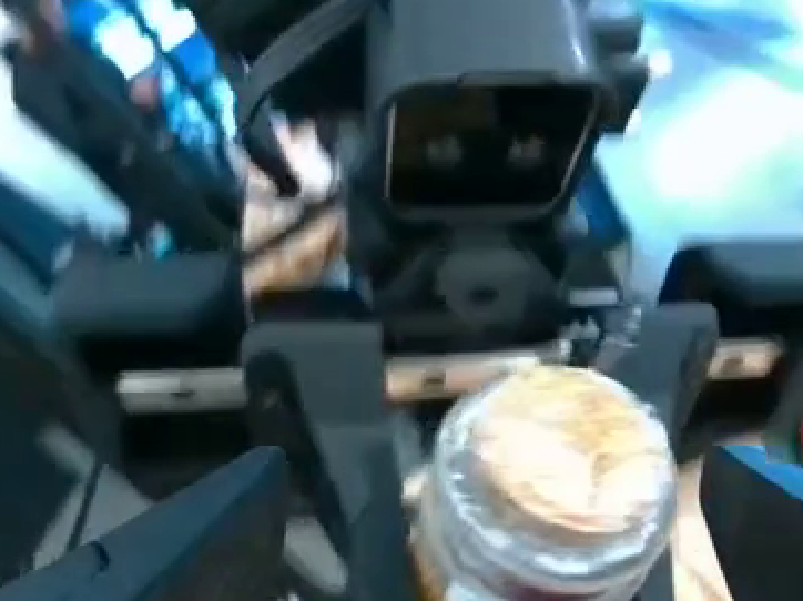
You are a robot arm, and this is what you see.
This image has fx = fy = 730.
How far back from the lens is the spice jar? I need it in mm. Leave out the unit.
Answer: 97
